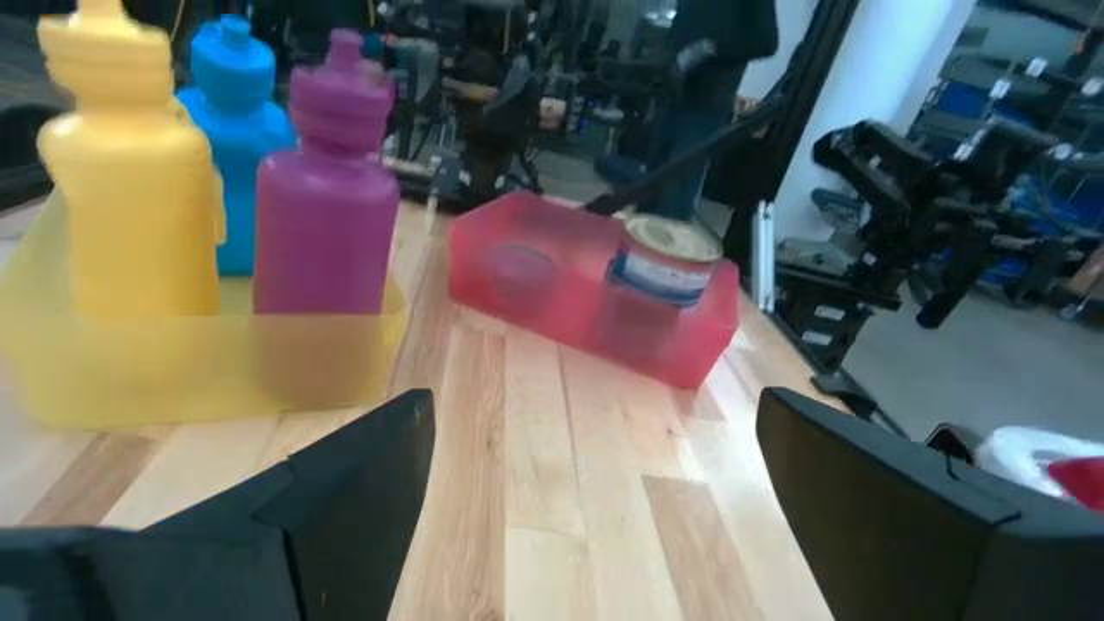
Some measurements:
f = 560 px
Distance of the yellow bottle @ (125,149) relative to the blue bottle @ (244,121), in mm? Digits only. 130
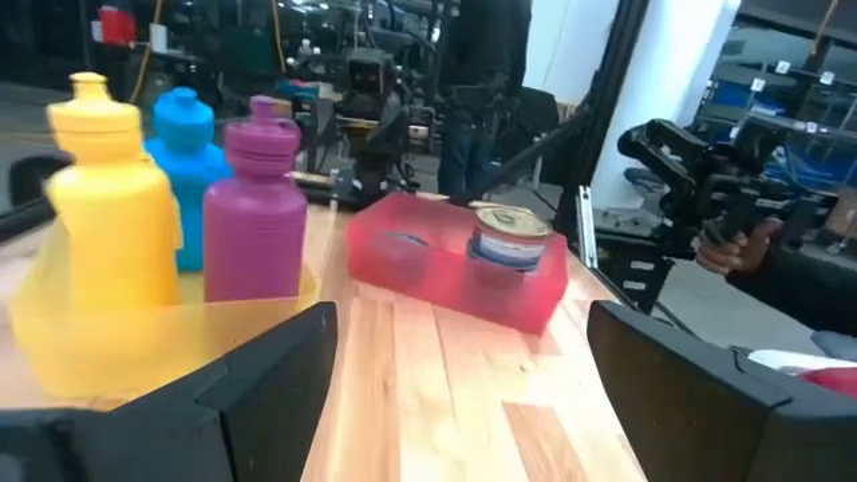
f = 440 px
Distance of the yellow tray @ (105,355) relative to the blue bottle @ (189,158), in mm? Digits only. 190
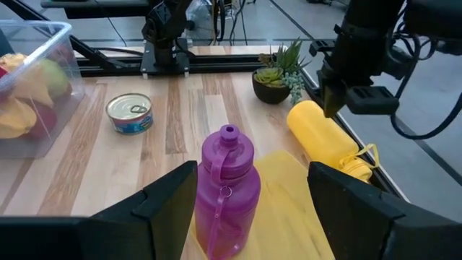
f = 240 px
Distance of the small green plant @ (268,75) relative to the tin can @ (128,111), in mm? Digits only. 307
